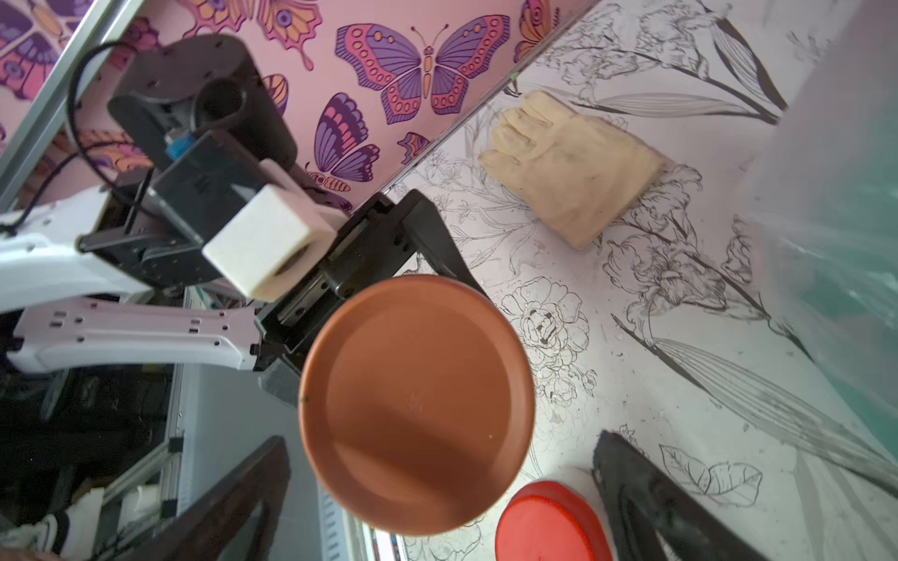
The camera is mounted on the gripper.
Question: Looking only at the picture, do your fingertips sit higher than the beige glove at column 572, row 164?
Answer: no

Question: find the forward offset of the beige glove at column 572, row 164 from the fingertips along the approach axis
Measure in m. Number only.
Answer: 0.367

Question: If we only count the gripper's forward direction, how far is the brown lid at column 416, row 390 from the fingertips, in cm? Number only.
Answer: 1.8

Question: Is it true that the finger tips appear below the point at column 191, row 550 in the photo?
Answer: no

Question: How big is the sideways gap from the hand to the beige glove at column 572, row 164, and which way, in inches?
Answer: right 6.6

